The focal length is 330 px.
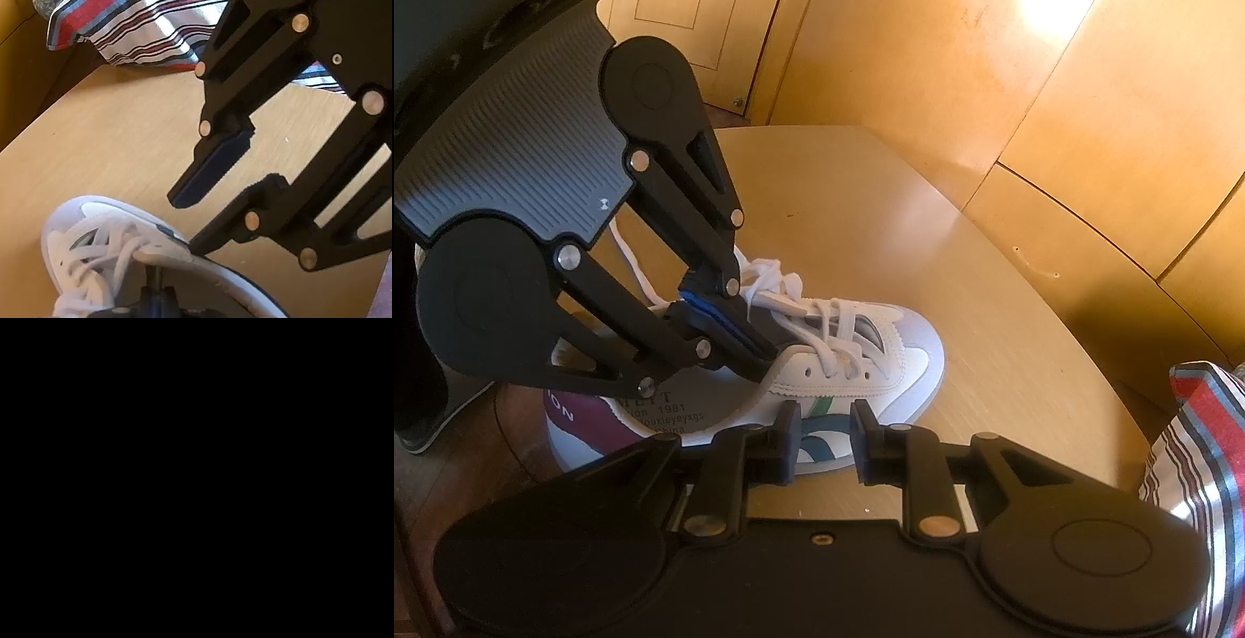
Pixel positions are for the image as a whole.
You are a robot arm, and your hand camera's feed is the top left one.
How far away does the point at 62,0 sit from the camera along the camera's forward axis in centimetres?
44.8

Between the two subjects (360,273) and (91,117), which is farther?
(91,117)

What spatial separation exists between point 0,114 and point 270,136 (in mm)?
742

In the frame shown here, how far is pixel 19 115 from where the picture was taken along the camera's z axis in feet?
2.854

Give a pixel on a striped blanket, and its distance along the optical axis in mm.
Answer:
(157, 2), 426 mm

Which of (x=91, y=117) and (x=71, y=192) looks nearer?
(x=71, y=192)

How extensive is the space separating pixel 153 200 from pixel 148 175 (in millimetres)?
36

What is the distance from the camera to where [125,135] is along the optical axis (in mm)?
414

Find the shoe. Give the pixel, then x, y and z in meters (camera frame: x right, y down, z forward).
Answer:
(77,243), at (-0.075, 0.053, 0.197)

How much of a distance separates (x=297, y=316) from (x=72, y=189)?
27.6cm

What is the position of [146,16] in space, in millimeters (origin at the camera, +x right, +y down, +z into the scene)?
(-63, -202, 436)

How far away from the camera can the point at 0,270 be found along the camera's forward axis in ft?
0.975

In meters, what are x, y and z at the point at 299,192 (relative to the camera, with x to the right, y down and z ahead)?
(0.036, 0.011, 0.112)

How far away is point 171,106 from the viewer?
43.9 cm

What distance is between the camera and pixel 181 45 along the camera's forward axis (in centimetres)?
46.9

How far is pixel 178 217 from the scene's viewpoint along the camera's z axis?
0.299m

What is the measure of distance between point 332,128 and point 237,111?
0.234m

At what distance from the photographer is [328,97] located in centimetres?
38.0

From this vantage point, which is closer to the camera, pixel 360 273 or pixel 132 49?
pixel 360 273
